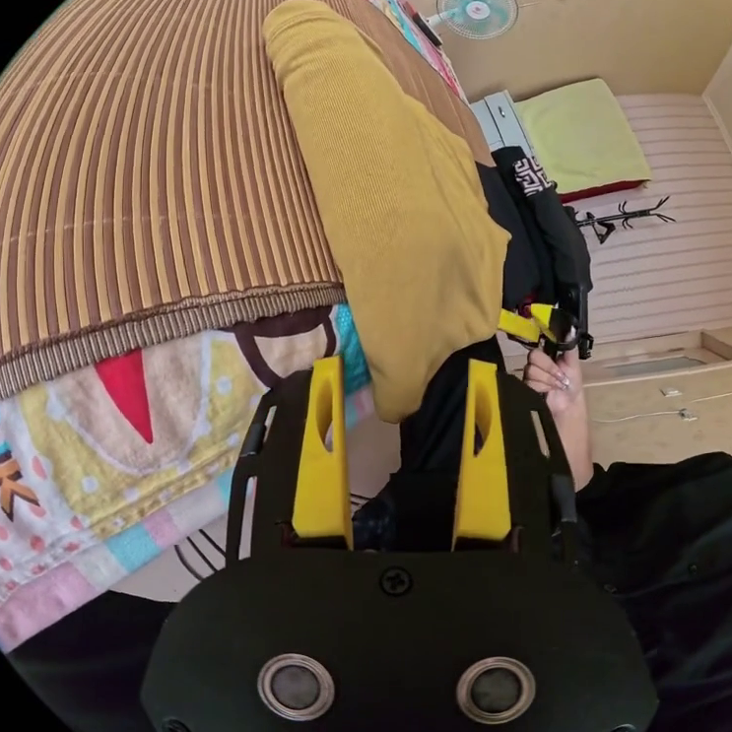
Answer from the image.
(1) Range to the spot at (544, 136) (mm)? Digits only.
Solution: 1681
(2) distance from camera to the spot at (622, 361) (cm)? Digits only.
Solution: 214.6
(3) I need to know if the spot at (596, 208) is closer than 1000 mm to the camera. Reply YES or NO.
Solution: NO
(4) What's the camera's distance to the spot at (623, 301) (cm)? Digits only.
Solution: 210.1
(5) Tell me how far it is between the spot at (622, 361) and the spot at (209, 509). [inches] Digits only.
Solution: 136.4
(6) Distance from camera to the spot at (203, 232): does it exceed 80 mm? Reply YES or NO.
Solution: YES
